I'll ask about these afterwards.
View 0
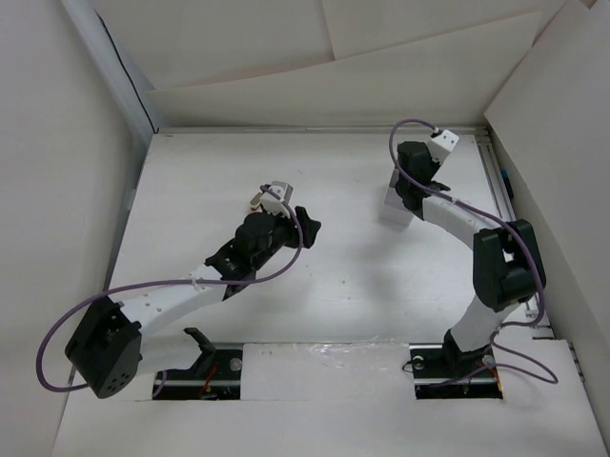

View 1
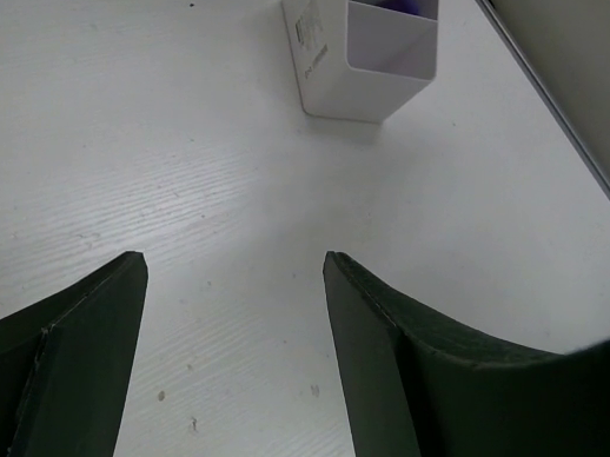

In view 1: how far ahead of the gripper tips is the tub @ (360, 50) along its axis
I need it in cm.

28.3 centimeters or so.

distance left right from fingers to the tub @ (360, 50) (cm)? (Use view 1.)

Looks like 10.3 centimeters right.

